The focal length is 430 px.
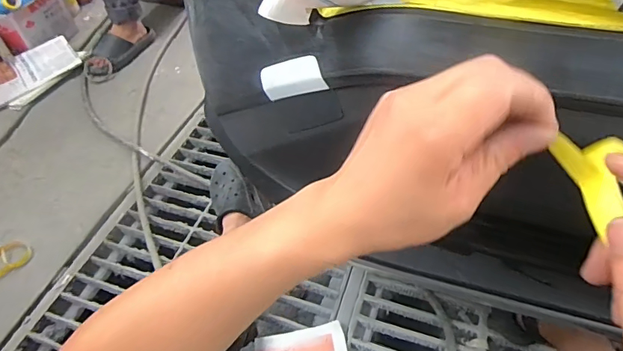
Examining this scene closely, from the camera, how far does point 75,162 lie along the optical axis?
112.9cm

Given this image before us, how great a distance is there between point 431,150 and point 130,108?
3.978 ft

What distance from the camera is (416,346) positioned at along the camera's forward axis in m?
0.770

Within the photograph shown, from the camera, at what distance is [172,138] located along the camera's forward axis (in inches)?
45.77

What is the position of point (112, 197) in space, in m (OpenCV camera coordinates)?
(-0.452, 0.049, 1.031)

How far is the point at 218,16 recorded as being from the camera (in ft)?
1.700

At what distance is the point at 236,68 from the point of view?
0.516 meters

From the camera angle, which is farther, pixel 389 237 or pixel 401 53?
pixel 401 53

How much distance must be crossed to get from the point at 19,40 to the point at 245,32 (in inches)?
53.17

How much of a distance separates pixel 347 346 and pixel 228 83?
1.590 feet

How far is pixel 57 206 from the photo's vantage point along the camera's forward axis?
41.15 inches

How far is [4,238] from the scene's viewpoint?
984 millimetres

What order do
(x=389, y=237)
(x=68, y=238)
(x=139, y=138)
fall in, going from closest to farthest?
1. (x=389, y=237)
2. (x=68, y=238)
3. (x=139, y=138)

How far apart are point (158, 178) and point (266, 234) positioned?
874 mm

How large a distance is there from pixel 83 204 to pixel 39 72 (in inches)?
26.87

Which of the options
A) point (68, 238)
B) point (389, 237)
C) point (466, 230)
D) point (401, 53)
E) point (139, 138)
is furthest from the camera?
point (139, 138)

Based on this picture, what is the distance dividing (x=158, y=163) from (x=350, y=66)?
0.859 metres

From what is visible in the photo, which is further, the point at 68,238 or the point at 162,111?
the point at 162,111

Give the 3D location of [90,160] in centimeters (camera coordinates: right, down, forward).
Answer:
(-54.6, -4.0, 111.7)

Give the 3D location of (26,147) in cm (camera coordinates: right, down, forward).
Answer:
(-77.4, -7.9, 123.6)

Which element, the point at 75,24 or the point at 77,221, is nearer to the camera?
the point at 77,221

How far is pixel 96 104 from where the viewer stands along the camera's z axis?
1.314 m

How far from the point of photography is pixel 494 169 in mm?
215
